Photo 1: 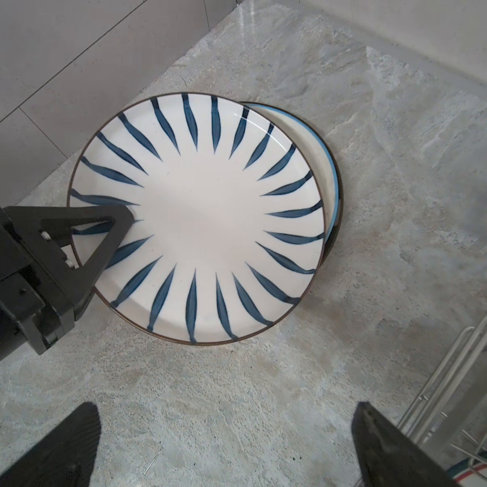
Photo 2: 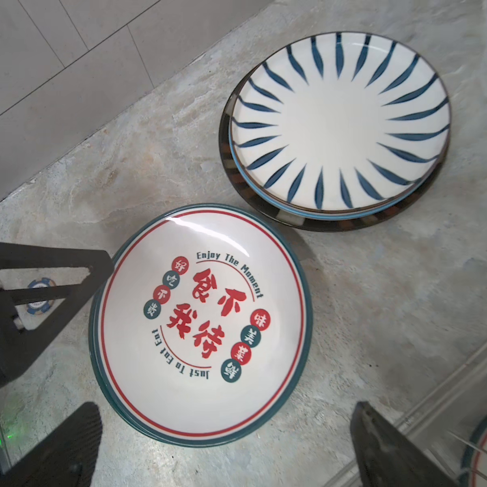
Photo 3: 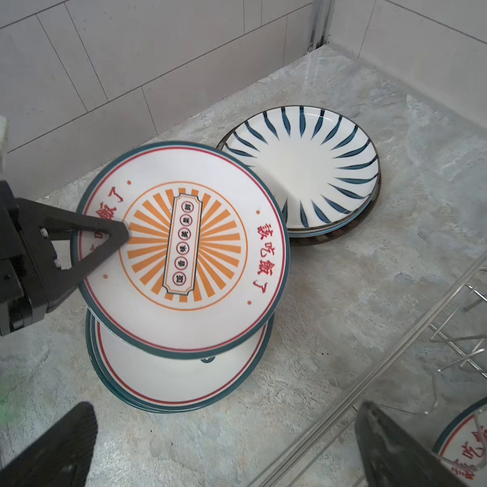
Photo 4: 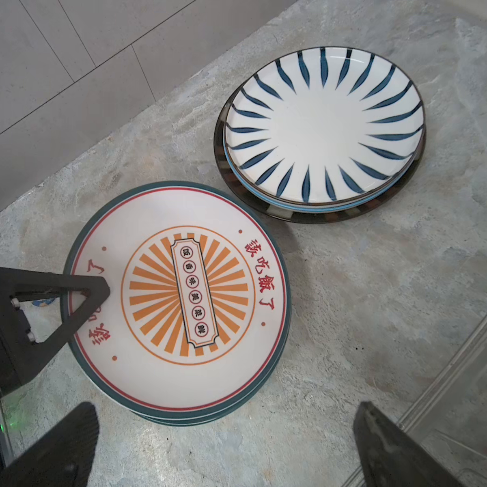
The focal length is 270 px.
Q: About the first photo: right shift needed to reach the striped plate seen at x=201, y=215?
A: no
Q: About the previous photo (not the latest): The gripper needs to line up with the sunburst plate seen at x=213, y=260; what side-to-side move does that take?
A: I'd say 0.9 cm to the left.
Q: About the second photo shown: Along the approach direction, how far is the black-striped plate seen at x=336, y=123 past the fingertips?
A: About 24.7 cm.
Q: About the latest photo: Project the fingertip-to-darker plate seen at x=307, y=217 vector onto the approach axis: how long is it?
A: The darker plate seen at x=307, y=217 is 20.3 cm ahead.
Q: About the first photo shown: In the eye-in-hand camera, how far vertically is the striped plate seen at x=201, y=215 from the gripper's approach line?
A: 1.0 cm up relative to the gripper axis.
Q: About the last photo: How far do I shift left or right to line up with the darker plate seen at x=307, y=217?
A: I'd say 8.5 cm to the right.
